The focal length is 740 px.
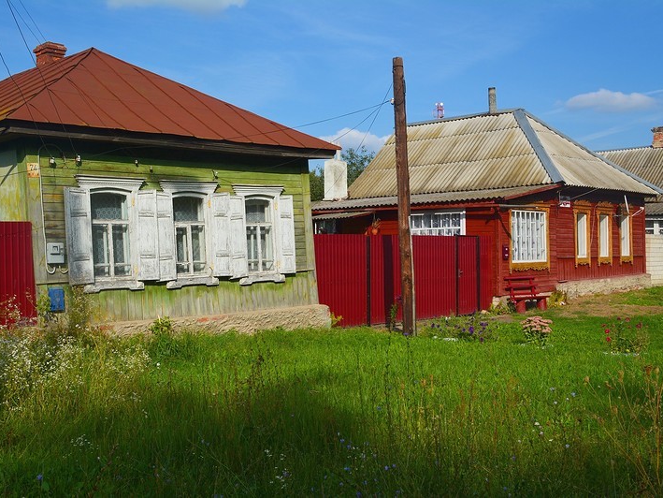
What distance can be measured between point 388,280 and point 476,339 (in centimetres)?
416

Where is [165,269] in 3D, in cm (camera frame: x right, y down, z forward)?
(-277, 34, 1233)

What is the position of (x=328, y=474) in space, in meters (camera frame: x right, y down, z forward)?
(-0.02, 1.53, 5.05)

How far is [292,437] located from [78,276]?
652 centimetres

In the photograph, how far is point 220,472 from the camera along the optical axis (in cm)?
499

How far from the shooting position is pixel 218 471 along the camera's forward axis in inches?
203

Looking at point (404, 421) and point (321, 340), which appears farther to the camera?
point (321, 340)

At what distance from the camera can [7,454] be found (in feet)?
18.0

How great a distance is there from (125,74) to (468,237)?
31.5ft

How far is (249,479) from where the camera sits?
5073 mm

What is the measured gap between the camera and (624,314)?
1868cm

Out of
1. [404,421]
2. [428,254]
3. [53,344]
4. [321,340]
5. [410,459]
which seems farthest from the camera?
[428,254]

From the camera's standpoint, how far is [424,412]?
227 inches

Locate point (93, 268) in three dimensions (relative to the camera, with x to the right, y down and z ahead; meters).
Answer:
(-3.67, 0.29, 11.36)

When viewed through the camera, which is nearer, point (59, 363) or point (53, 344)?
point (59, 363)

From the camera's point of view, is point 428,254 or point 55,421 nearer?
point 55,421

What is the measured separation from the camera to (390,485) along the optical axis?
445 centimetres

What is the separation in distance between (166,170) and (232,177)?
1374mm

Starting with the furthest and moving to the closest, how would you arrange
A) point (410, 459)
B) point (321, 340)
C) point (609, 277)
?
point (609, 277) > point (321, 340) > point (410, 459)

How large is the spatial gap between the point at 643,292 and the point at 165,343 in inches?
787

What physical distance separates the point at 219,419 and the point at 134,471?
0.96m

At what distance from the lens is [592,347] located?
11.6m

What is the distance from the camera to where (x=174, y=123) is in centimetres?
1262
